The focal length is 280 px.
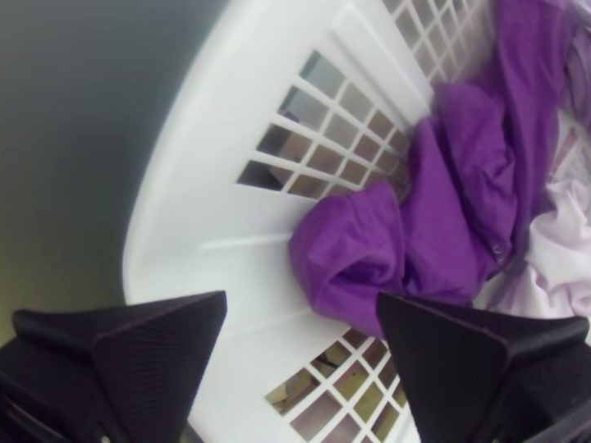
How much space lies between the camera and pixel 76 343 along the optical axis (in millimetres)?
39

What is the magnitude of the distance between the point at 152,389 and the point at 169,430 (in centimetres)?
2.2

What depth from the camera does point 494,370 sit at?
1.75 inches

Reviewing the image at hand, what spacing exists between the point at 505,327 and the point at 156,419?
9.6cm

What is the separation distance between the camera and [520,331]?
0.04m

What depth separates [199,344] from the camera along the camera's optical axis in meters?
0.09

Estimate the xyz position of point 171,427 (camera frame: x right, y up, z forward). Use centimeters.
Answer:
(-4.1, -6.7, 6.7)

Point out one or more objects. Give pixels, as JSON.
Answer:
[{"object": "laundry basket", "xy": [246, 262]}]

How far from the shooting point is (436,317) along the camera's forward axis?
6.9 cm

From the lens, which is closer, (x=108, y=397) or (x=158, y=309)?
(x=108, y=397)

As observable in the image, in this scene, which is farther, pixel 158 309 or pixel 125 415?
pixel 158 309

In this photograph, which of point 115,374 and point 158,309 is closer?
point 115,374

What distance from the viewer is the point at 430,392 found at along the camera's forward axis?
0.225ft

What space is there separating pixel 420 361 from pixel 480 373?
0.096ft

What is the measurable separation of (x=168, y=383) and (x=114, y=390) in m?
0.02

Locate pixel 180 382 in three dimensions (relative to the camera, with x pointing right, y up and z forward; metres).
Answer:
(-0.037, -0.051, 0.074)

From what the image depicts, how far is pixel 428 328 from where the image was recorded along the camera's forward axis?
0.240ft

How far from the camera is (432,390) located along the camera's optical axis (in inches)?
2.66
